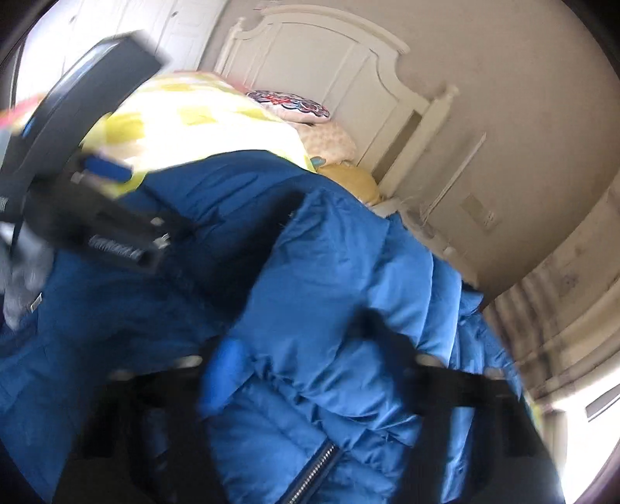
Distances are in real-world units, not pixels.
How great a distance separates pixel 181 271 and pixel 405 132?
3.241 ft

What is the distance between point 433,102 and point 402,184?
1.289ft

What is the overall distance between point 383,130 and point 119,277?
1.035 meters

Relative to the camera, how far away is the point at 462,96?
644mm

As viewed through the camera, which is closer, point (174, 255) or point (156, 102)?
point (174, 255)

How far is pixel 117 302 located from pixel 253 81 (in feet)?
5.017

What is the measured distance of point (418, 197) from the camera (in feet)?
3.017

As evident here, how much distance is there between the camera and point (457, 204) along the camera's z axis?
32.80 inches

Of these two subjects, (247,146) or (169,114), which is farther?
(247,146)

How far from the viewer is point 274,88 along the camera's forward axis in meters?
1.093

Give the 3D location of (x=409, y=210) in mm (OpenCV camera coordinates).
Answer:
(411, -183, 907)

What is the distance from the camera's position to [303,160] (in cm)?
40.4

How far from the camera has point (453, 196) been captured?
83.4 centimetres

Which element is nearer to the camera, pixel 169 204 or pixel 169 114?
pixel 169 204

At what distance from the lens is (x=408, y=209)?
0.907 meters

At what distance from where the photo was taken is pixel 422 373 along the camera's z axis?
0.227 feet

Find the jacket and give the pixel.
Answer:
(329, 264)

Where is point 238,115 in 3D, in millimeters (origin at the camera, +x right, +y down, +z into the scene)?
(-110, -218, 316)
